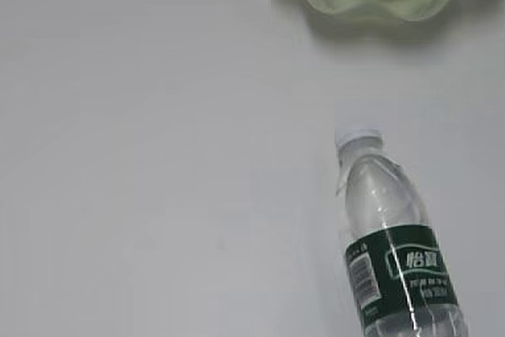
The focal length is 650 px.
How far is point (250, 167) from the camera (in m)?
0.493
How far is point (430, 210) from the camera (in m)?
0.464
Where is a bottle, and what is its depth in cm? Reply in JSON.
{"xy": [413, 320], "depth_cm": 37.9}
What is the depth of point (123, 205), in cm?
48.9
